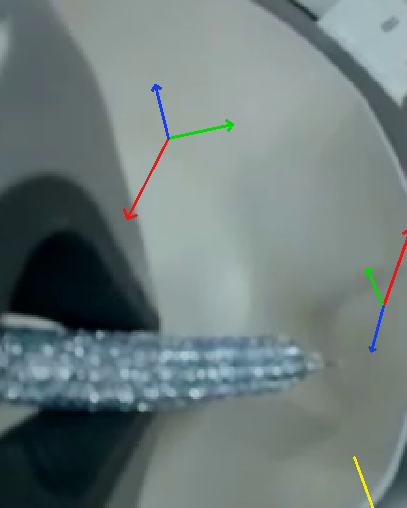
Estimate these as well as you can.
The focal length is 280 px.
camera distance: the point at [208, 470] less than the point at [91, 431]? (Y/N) N
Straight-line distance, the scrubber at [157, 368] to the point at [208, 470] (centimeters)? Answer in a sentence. The 3D distance between the scrubber at [157, 368] and the point at [208, 470] comes to 6.9 cm.
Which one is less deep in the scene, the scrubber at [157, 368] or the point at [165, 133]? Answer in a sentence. Of the scrubber at [157, 368] and the point at [165, 133], the camera is closer to the scrubber at [157, 368].
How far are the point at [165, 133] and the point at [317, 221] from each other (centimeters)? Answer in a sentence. The direct distance between the point at [165, 133] and the point at [317, 221] works out to 11.6 cm.
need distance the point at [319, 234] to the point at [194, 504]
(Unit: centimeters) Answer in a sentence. The estimated distance from the point at [194, 504] to the point at [319, 234] is 16.8 cm.
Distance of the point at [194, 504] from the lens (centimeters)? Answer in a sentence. The camera sees the point at [194, 504] at a depth of 8.9 cm.
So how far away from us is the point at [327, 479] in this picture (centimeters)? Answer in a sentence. The range from the camera to the point at [327, 479] is 7.9 cm.
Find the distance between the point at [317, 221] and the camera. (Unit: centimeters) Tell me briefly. The camera depth at the point at [317, 221] is 17.4 cm.
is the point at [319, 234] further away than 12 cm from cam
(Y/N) Y
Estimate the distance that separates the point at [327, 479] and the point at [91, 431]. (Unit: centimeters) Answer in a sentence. Measured in 3D, the distance from the point at [327, 479] to the point at [91, 431] is 9.3 cm.
